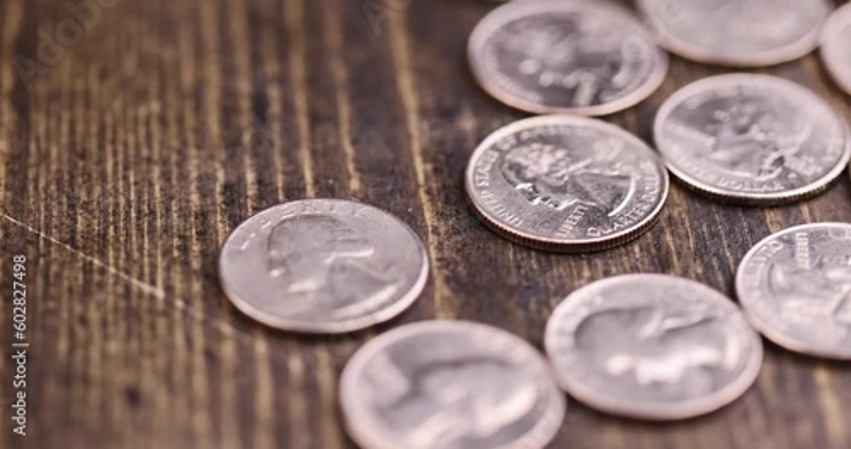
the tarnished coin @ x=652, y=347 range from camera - 0.186 metres
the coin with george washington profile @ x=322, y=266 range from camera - 0.195 metres
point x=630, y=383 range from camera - 0.183 metres
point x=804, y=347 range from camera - 0.187 metres
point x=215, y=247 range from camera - 0.201 metres
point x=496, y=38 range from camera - 0.231 metres
